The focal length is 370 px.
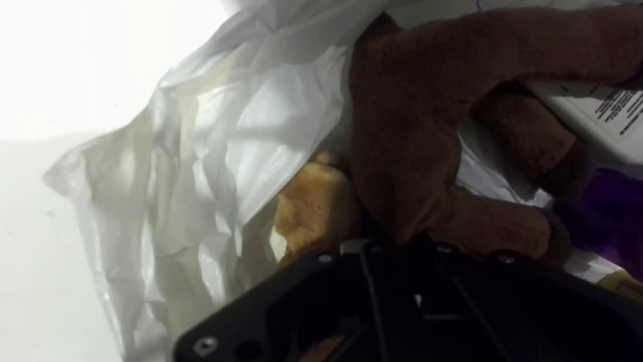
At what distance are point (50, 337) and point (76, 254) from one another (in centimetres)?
5.8

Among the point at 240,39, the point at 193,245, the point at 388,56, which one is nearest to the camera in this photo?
the point at 388,56

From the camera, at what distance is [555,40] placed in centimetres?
14.3

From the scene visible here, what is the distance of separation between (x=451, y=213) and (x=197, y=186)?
0.13 meters

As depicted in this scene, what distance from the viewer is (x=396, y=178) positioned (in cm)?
14.0

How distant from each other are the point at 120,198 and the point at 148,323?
0.08m

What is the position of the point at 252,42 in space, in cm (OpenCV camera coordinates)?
(-3.5, -7.0, 18.3)

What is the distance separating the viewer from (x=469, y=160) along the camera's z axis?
19.2 cm

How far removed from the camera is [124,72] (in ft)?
0.62

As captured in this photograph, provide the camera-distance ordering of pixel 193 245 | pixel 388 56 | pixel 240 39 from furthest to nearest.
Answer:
pixel 193 245 → pixel 240 39 → pixel 388 56

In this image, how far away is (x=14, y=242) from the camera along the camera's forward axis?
0.685 feet

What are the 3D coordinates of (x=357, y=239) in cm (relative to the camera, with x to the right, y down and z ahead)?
(1.3, 2.1, 14.2)

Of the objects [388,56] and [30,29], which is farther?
[30,29]

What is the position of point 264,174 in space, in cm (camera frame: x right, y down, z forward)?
(-2.6, -0.4, 16.5)

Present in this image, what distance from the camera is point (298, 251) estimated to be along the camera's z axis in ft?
0.49

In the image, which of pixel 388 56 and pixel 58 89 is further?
pixel 58 89

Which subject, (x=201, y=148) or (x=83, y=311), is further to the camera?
(x=83, y=311)

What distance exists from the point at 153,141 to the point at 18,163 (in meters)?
0.08

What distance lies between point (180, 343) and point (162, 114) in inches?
5.46

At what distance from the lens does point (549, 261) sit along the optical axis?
16.7 centimetres

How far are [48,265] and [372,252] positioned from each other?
7.72 inches

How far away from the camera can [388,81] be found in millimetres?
145

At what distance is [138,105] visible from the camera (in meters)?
0.19
